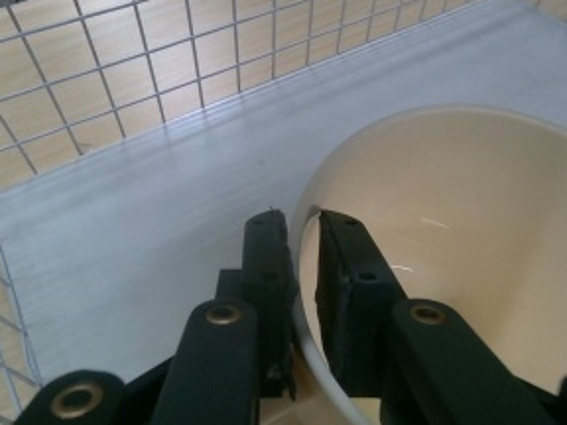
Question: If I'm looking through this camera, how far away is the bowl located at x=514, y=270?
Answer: It's roughly 0.173 m from the lens.

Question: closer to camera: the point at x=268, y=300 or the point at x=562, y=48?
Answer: The point at x=268, y=300 is closer to the camera.

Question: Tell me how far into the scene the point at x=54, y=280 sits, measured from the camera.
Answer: Estimated at 0.187 m.

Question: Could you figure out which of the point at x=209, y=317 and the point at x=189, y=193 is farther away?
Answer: The point at x=189, y=193 is the farther one.

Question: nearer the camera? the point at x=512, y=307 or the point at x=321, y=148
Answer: Pretty sure it's the point at x=512, y=307.

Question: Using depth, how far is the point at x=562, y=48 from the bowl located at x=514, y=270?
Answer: Estimated: 0.213 m.

